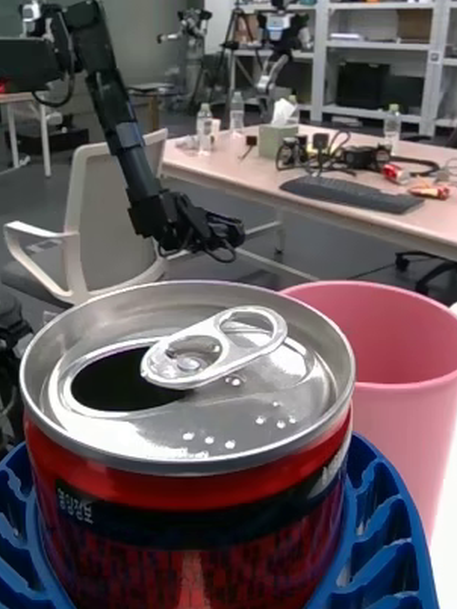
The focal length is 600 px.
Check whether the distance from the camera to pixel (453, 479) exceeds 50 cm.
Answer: yes
